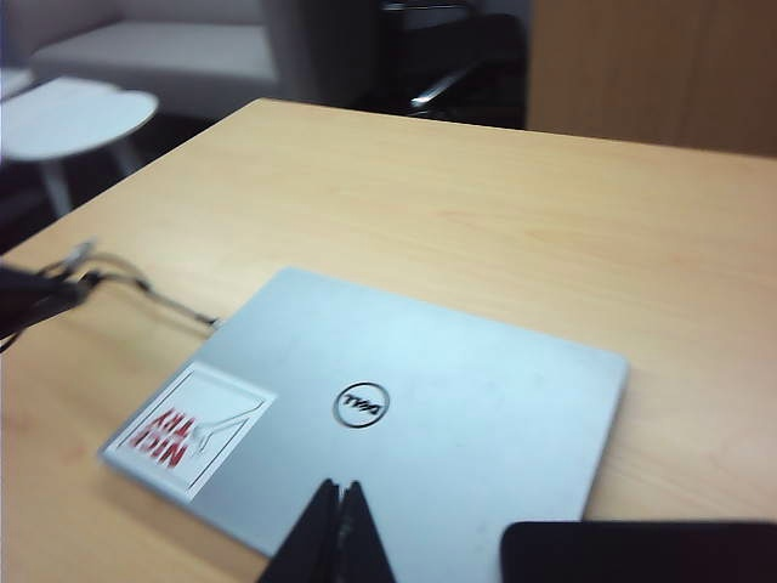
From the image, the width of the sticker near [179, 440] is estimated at 93 millimeters.
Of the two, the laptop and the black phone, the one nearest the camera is the black phone.
